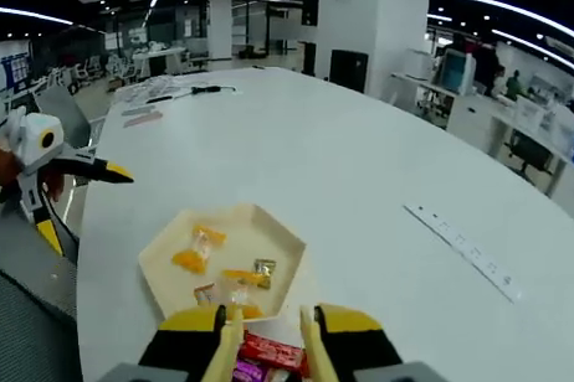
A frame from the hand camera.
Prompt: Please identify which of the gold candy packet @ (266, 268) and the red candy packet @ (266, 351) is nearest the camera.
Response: the red candy packet

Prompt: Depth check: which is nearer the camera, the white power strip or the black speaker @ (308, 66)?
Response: the white power strip

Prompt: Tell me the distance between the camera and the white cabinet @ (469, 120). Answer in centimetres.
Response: around 169.1 centimeters

